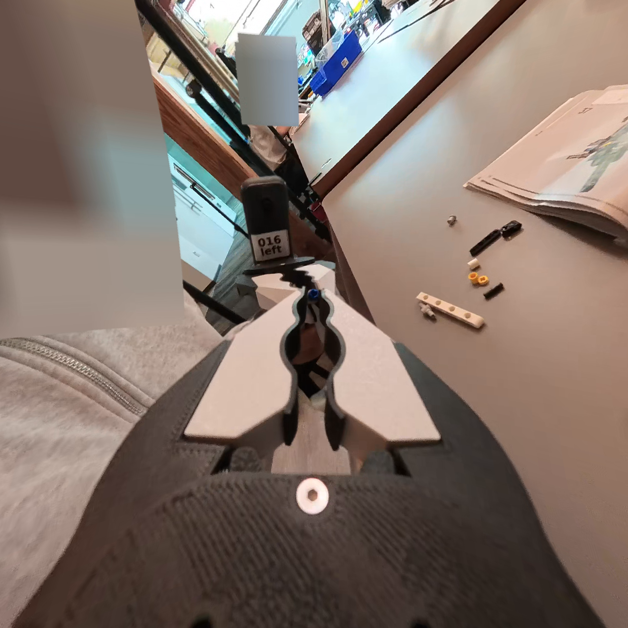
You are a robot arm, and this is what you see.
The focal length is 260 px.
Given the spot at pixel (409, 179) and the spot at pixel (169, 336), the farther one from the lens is the spot at pixel (409, 179).
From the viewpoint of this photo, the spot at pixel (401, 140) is 20.7 in away.
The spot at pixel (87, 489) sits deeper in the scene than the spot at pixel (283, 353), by 2.4 in.
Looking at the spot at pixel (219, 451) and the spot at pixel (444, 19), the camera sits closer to the spot at pixel (219, 451).
